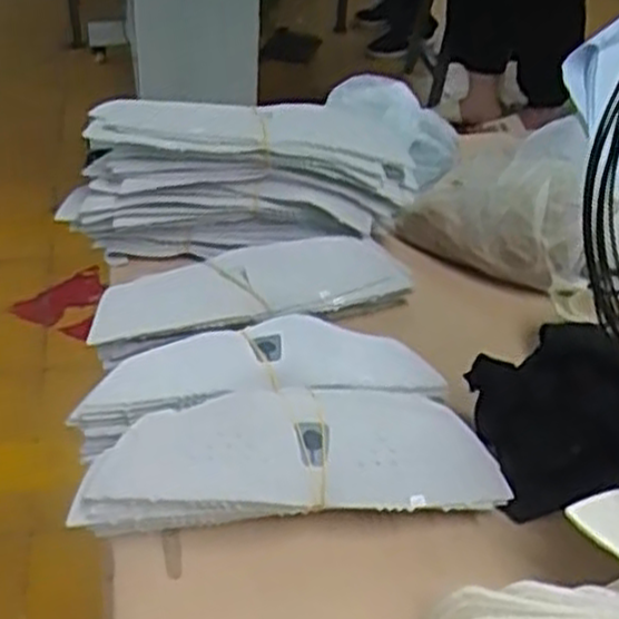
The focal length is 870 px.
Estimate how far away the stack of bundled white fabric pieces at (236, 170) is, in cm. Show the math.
Opposite edges: (82, 173), (418, 187)
True size: about 24.4 cm
Size in pixels = sqrt((418 - 82)^2 + (187 - 173)^2) = 336 px
Depth = focal length * true size / size in pixels = 870 * 24.4 / 336 = 63.2 cm
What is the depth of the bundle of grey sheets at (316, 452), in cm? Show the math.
Opposite edges: (67, 514), (508, 483)
True size: about 23.2 cm
Size in pixels = sqrt((508 - 67)^2 + (514 - 483)^2) = 442 px
Depth = focal length * true size / size in pixels = 870 * 23.2 / 442 = 45.7 cm
